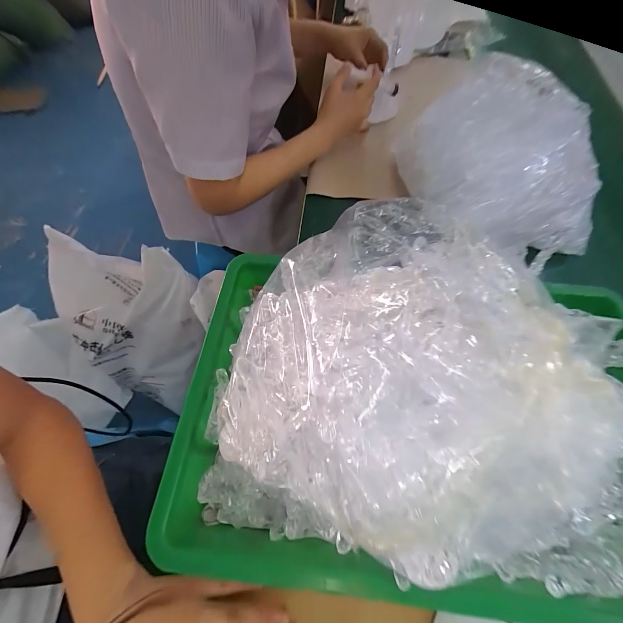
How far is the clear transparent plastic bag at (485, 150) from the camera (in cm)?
39.5
